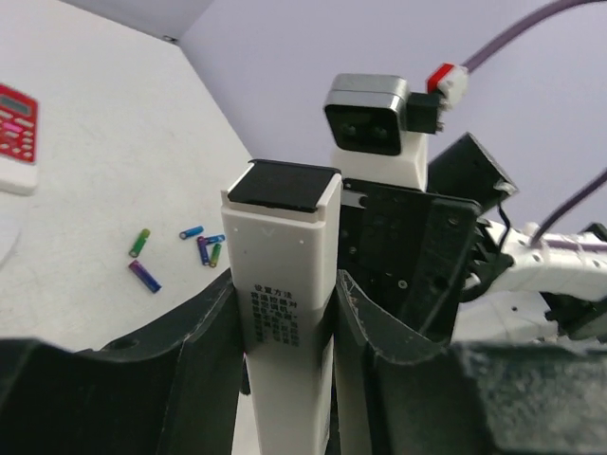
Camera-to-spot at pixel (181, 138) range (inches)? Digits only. 25.1
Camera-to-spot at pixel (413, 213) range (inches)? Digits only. 8.0
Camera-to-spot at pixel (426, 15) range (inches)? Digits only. 27.2
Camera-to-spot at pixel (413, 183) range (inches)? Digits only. 8.4
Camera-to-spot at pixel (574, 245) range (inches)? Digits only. 14.8
